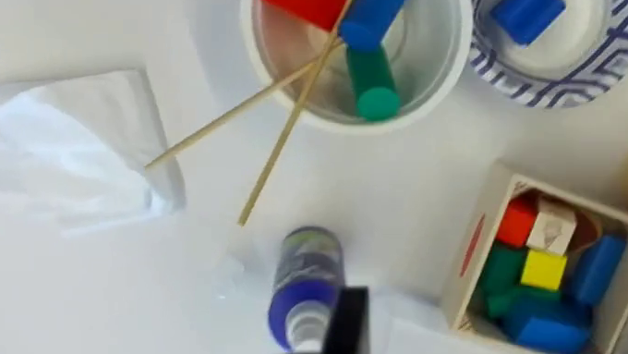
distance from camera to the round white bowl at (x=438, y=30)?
49.3 cm
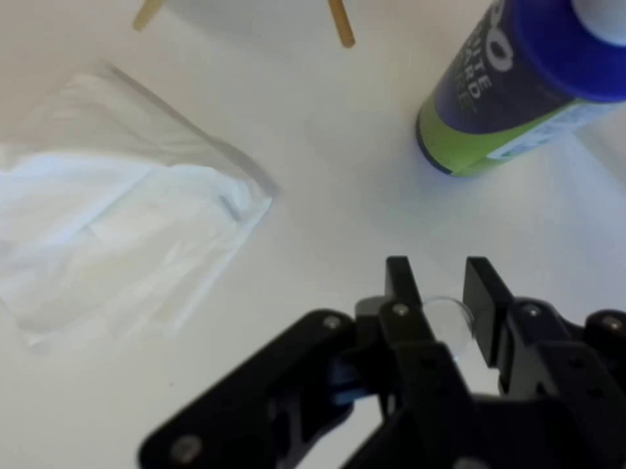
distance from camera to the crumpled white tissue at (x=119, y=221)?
24.8 cm
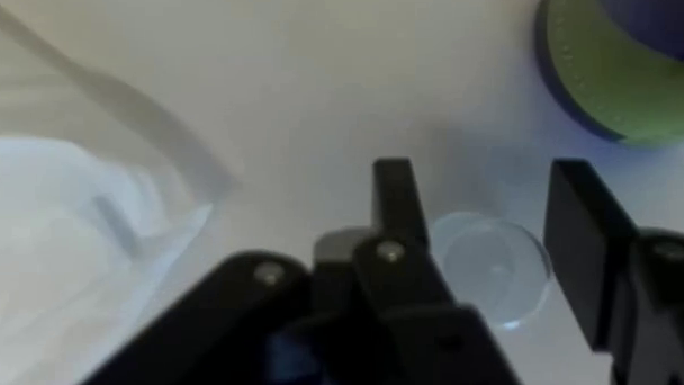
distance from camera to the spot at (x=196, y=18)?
19.7 cm
